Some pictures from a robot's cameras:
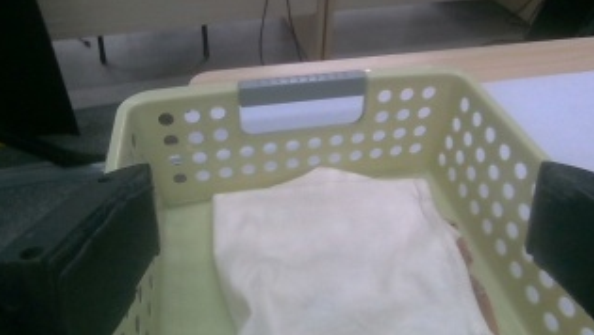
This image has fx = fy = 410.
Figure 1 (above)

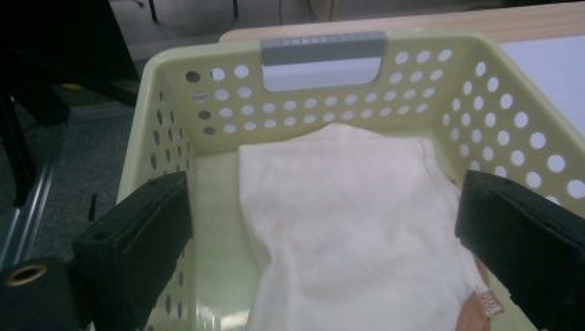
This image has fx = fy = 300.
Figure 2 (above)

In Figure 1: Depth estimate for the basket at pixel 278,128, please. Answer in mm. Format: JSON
{"estimate_mm": 261}
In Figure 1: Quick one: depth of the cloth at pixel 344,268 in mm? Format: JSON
{"estimate_mm": 232}
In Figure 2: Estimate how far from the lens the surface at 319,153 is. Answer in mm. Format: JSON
{"estimate_mm": 217}
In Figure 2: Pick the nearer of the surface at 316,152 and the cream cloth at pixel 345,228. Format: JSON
{"estimate": "cream cloth at pixel 345,228"}
